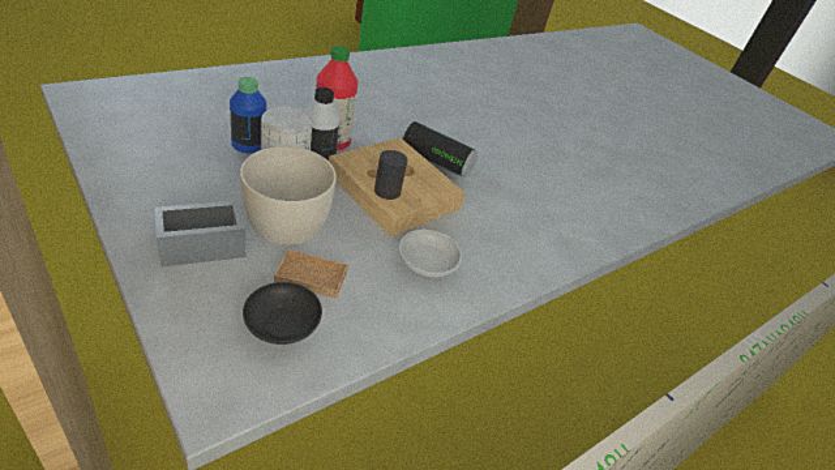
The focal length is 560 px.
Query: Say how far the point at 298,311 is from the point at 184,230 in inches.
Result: 6.9
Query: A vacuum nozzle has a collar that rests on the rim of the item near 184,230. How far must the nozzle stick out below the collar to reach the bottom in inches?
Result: 1.7
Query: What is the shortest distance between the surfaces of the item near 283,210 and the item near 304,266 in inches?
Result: 0.7
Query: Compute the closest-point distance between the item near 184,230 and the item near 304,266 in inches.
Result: 2.0
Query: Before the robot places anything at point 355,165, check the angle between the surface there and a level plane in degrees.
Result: 0
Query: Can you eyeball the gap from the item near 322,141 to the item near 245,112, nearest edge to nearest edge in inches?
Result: 2.5
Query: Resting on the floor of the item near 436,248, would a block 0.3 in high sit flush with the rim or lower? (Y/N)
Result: Y
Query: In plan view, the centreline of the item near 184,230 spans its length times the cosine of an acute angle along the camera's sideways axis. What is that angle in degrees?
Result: 21
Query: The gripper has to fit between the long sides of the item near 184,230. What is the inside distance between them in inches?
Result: 1.6
